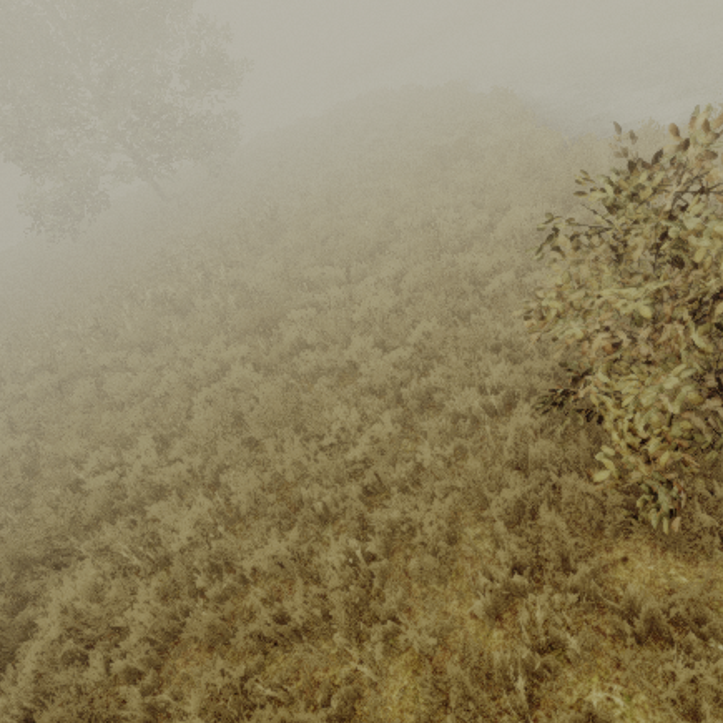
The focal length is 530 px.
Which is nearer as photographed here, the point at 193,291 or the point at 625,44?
the point at 193,291

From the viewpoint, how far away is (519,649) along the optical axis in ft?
11.7

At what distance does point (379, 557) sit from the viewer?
5013 mm

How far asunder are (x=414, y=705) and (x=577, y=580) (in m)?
1.55

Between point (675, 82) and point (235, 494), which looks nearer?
point (235, 494)

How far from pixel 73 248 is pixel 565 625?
26402 millimetres

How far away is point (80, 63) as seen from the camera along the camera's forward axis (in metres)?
22.6

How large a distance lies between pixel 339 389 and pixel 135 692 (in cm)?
393

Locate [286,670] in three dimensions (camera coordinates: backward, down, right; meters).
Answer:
(-4.60, 2.66, -0.63)

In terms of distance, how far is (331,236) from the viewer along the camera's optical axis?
12.9m

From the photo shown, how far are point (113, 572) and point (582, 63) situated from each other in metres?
22.0

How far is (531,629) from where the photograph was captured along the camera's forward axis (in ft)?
12.2

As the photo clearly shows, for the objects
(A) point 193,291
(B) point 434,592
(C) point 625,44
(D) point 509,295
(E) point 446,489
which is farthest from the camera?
(C) point 625,44

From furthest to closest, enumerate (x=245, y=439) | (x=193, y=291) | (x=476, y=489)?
(x=193, y=291) → (x=245, y=439) → (x=476, y=489)

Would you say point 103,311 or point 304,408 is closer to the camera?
point 304,408

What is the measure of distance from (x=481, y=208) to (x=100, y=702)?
10303 mm

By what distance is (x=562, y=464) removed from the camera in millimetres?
4761

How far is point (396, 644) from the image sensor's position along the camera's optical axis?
4.36 m

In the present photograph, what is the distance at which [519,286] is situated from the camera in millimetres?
8239

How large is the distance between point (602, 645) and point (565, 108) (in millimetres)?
15563

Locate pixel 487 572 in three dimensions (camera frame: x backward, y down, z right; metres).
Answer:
(-4.36, 1.76, 1.06)

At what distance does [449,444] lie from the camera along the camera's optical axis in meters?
6.02

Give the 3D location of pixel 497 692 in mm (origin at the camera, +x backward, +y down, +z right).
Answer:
(-3722, 2365, 981)
